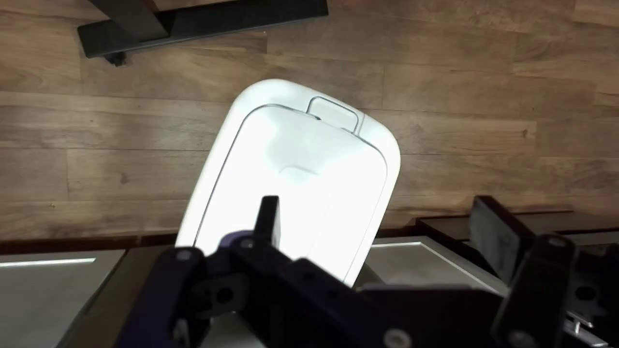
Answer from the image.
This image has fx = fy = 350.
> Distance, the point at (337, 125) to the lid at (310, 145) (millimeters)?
About 57 millimeters.
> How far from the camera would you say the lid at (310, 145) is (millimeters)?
About 563 millimeters.
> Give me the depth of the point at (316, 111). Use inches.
About 22.2 inches.
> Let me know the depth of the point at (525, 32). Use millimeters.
About 1286 millimeters.
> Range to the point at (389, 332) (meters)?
About 0.071 meters.
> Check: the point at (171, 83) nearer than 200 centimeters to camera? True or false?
True.
